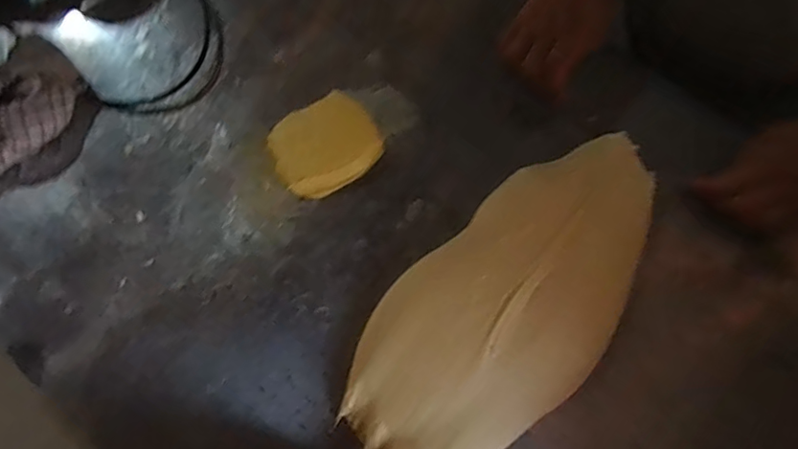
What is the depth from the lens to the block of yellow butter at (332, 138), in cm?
53.4
